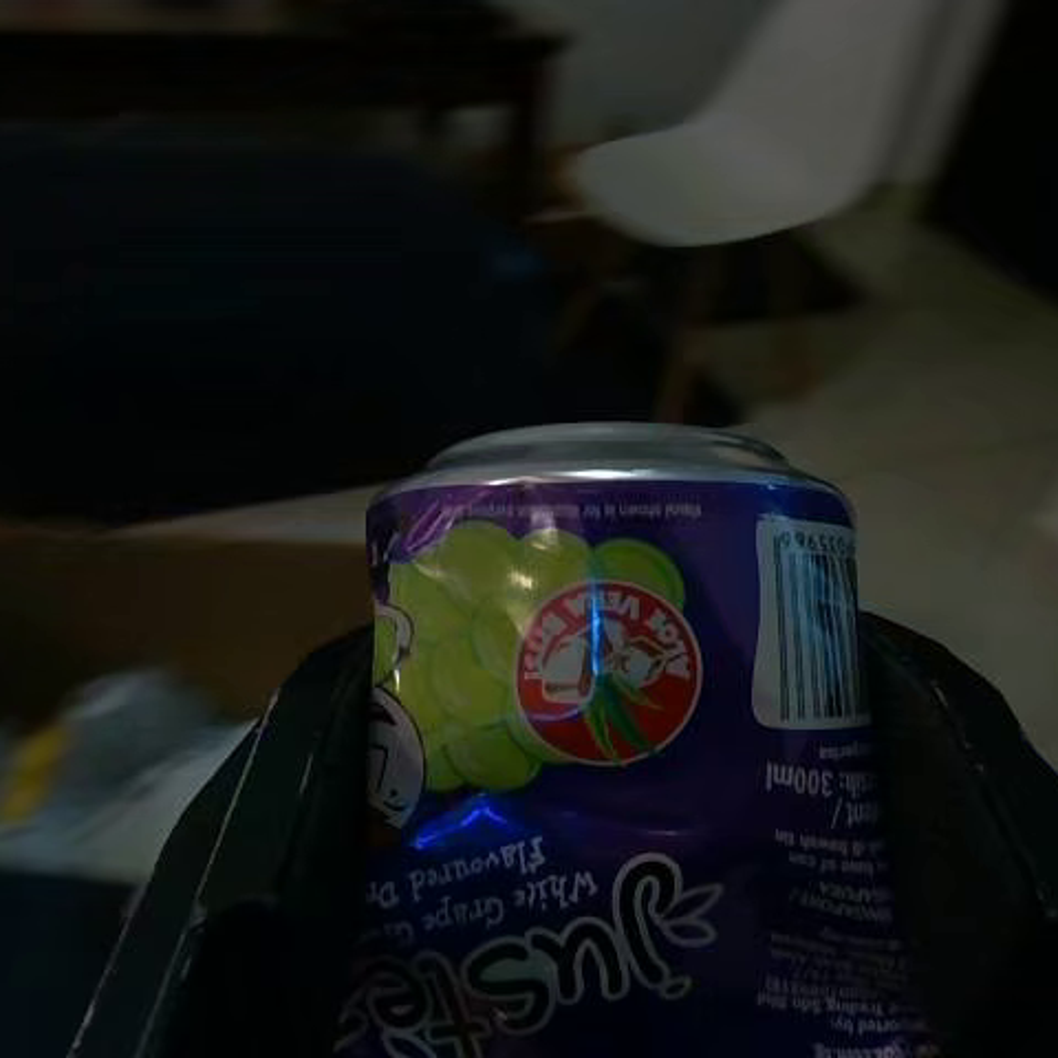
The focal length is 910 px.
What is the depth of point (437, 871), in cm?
8.0
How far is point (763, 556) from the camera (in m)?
0.082
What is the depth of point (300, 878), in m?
0.068
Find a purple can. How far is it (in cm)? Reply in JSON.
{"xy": [627, 858], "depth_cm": 7.6}
